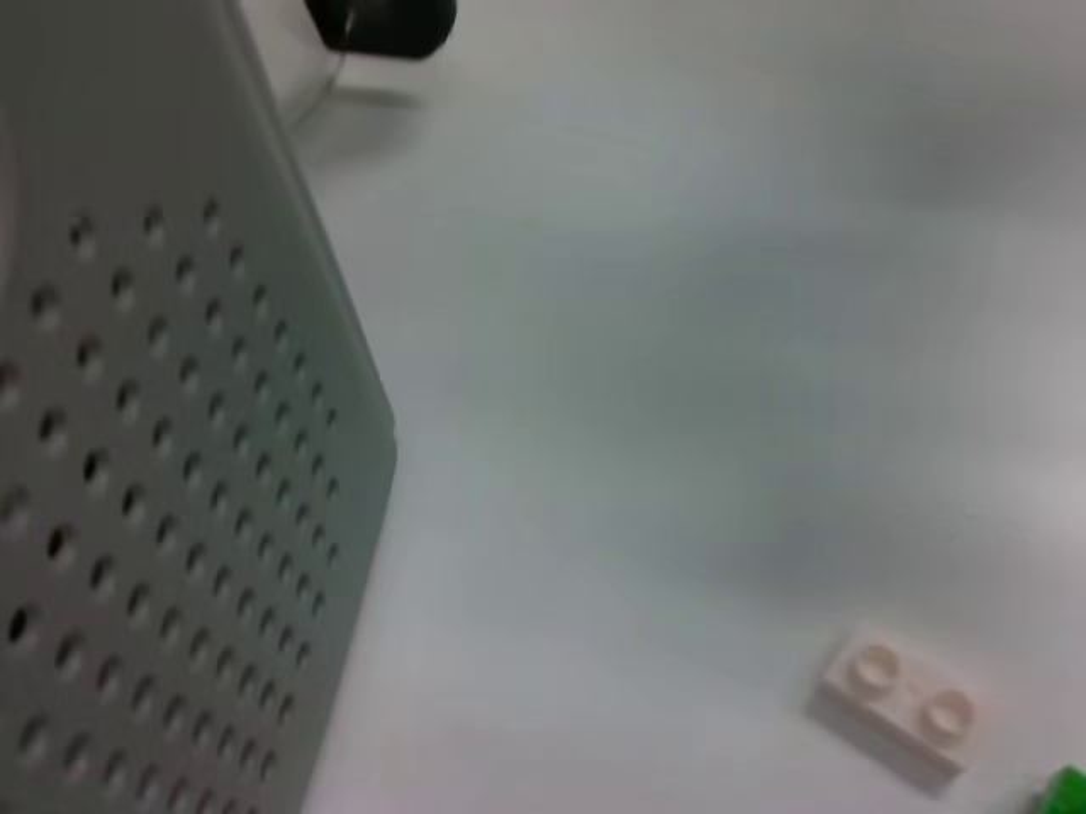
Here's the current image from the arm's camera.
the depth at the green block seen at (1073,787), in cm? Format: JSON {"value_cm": 19.8}
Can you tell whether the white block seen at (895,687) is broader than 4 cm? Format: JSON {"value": false}
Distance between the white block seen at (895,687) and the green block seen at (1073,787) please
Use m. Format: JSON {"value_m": 0.036}
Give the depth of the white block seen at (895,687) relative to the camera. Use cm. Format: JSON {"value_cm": 21.3}
